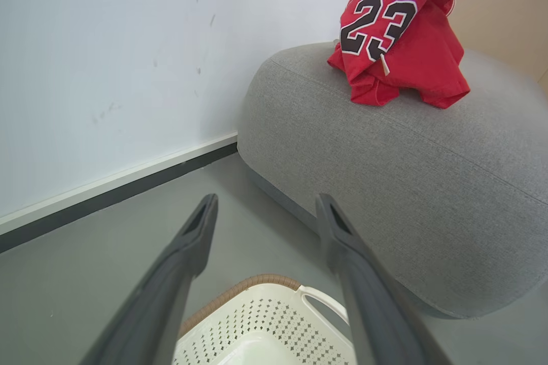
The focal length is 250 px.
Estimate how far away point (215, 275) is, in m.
0.458
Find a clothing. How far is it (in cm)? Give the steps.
Position in the image: (396, 60)
Endpoints: (331, 54), (463, 54)
Apparent size = 463 - 331 = 132 px
True size ≈ 17.5 cm
Depth = focal length * true size / apparent size = 250 * 17.5 / 132 = 33.1 cm
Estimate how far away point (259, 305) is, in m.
0.344
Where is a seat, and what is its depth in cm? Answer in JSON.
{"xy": [422, 203], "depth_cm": 32.9}
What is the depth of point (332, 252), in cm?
10.0
